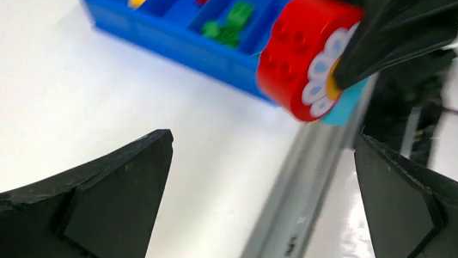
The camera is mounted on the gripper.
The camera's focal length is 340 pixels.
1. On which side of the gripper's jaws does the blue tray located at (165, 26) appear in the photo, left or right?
Left
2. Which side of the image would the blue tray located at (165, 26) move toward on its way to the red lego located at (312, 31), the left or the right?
Right
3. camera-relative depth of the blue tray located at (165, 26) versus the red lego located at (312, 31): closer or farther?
Farther
